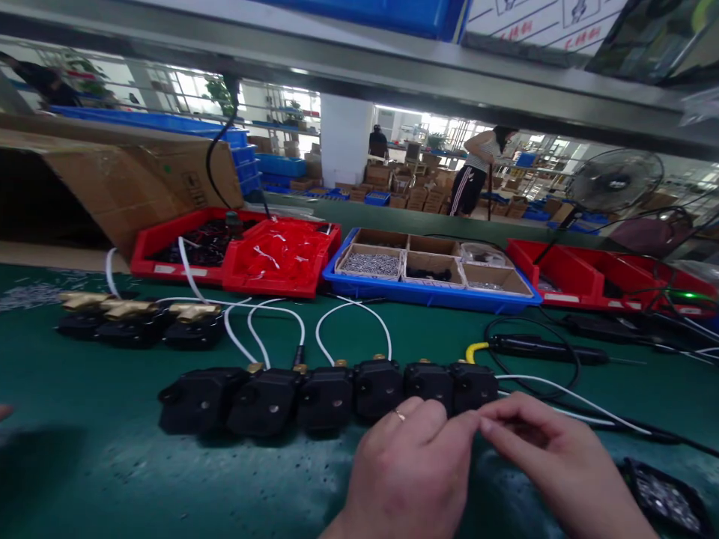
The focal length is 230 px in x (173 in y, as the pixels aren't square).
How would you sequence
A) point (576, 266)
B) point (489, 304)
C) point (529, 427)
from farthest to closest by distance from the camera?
point (576, 266), point (489, 304), point (529, 427)

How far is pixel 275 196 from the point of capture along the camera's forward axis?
108.4 cm

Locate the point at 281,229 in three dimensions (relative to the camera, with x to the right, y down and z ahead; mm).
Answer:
(-155, -107, 518)

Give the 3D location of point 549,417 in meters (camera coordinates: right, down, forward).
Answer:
(0.159, 0.167, 0.173)

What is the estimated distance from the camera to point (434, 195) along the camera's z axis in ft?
9.090

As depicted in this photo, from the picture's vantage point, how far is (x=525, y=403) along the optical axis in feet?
0.631

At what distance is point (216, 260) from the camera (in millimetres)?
497

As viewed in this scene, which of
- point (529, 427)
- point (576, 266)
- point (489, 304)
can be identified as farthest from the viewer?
point (576, 266)

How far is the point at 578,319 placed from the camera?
0.429 meters

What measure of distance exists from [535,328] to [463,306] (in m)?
0.145

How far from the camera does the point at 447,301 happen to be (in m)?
0.446

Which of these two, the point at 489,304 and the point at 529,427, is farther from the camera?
the point at 489,304

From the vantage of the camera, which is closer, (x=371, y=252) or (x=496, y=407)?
(x=496, y=407)

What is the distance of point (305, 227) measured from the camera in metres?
0.529

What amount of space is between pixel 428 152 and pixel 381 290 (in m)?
5.923

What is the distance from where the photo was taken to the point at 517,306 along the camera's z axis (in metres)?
0.444

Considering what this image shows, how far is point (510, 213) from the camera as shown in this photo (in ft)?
10.862

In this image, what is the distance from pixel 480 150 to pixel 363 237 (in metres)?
2.007

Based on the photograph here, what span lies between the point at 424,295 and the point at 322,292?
0.209 meters

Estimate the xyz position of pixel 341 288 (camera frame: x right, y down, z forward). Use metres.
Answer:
(-0.035, 0.051, 0.484)

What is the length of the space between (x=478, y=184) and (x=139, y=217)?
8.871ft

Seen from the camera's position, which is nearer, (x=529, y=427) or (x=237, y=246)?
(x=529, y=427)

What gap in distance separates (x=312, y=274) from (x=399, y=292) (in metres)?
0.166
